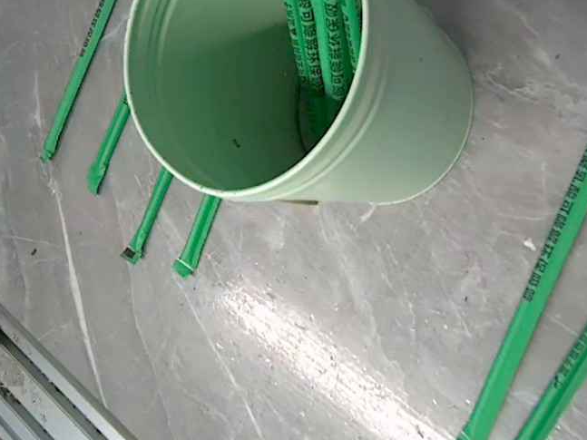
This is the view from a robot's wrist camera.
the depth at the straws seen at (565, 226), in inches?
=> Somewhere near 11.9 in.
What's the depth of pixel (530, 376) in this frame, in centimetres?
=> It's 31.3 cm away.
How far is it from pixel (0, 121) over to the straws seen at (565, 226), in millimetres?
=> Estimated: 427 mm.
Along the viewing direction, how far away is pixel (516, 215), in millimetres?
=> It's roughly 315 mm from the lens.
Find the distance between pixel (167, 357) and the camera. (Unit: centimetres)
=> Close to 41.7 cm.
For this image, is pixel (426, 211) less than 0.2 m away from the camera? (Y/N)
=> N.
